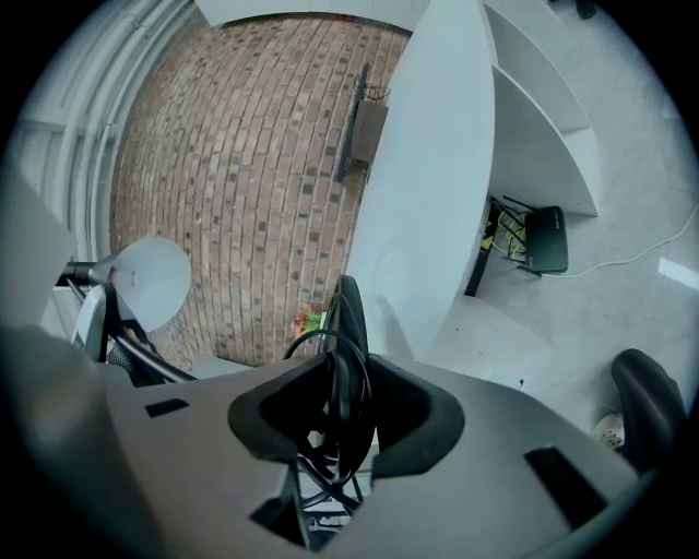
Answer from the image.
How far into the scene is point (x=363, y=233), counting from the camera? Tell me briefly.
That's 0.514 meters.

Given 1.7 meters, is point (x=285, y=232) nearer the camera than that? Reply YES or NO.
YES

Point (x=393, y=278) to point (x=330, y=187), how far? Tell me briefly.
Around 0.561 meters, point to point.

What's the distance to point (x=371, y=224) from the camera position? Tell me briefly.
It's about 0.419 meters away.

Checking: how far is point (x=256, y=314) from my camera right now? Tell me briefly.
Around 0.765 meters.

quick q: point (x=493, y=226) under 0.5 meters from the cam? Reply YES or NO.
NO

From the camera, how far is point (x=330, y=187)? Tell me briefly.
Roughly 0.630 meters.

